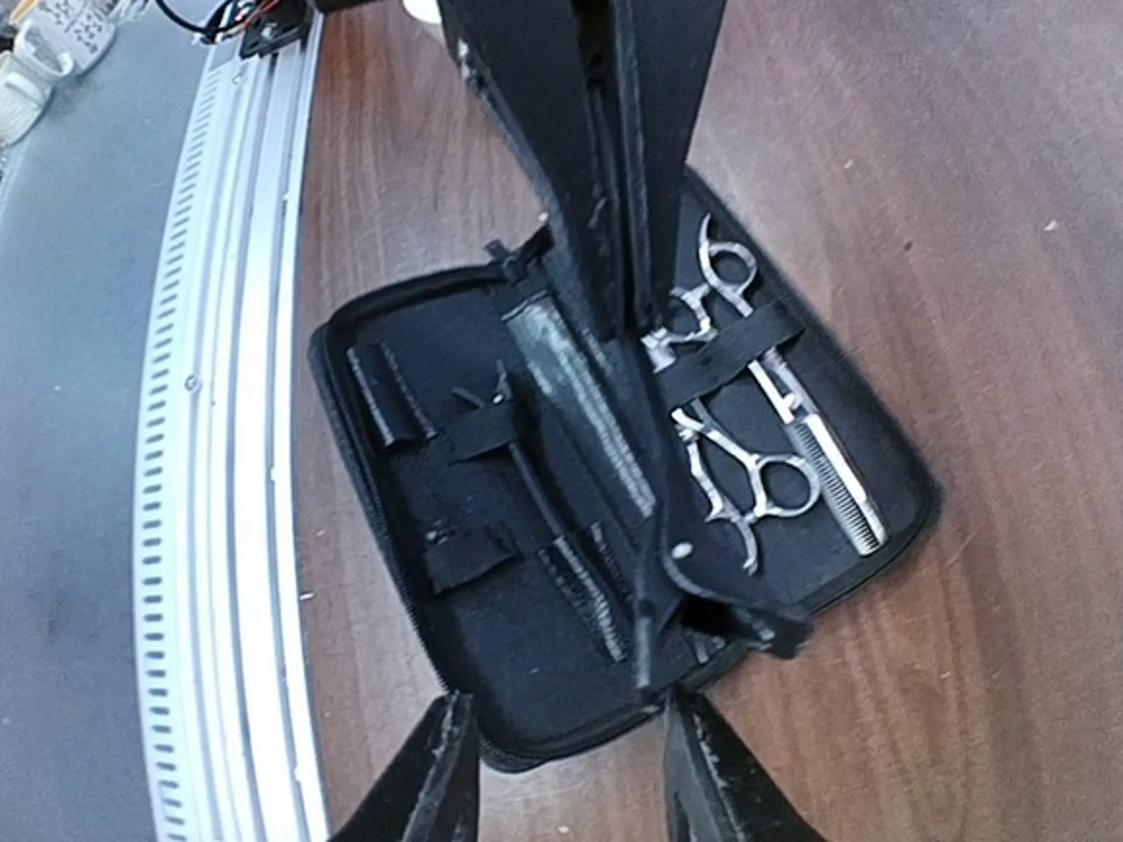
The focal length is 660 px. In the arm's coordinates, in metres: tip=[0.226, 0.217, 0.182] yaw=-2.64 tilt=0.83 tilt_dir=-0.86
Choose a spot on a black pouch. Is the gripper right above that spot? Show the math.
Black pouch: pixel (517, 459)
Going straight down, the gripper lands at: (662, 664)
Gap right in the image ≈ -0.054 m
Gap up in the image ≈ 0.085 m
Image right, in the arm's axes = (cos(yaw), sin(yaw)) = (cos(-2.64), sin(-2.64)) = (-0.877, -0.481)
Image up, in the arm's axes = (-sin(yaw), cos(yaw)) = (0.481, -0.877)
Move = gap right × image right + gap up × image up = -0.054 × (-0.877, -0.481) + 0.085 × (0.481, -0.877) = (0.088, -0.049) m
Target = tip + move = (0.226, 0.217) + (0.088, -0.049) = (0.314, 0.168) m
Length of the move = √(0.088² + (-0.049)²) = 0.101 m
Lined up (within 0.02 m)? 0.101 ≥ 0.02, so no
